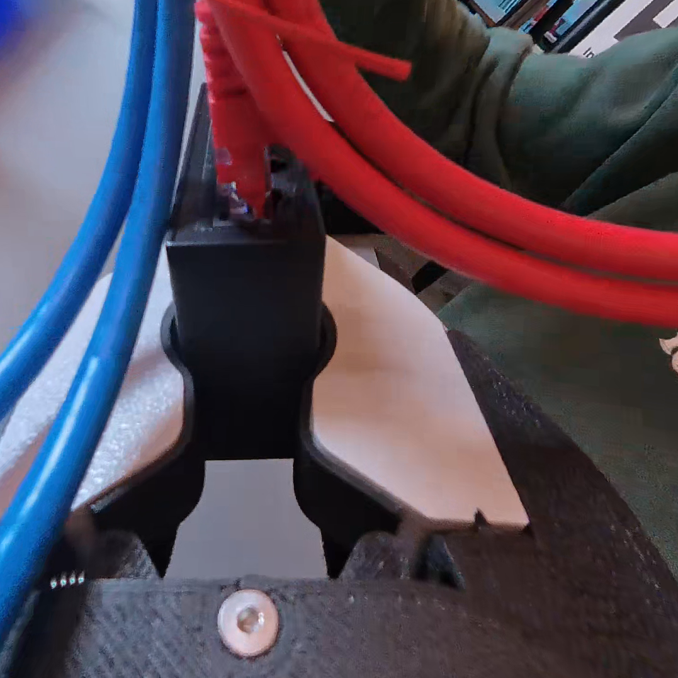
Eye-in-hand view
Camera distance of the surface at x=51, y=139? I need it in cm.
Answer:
I'd estimate 25.3 centimetres.
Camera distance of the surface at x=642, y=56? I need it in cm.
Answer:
I'd estimate 35.4 centimetres.
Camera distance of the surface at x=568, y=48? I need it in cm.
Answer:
I'd estimate 71.9 centimetres.
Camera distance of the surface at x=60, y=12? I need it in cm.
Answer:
I'd estimate 32.4 centimetres.
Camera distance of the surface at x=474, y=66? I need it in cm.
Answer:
I'd estimate 38.3 centimetres.
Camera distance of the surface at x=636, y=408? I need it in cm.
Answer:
I'd estimate 29.2 centimetres.
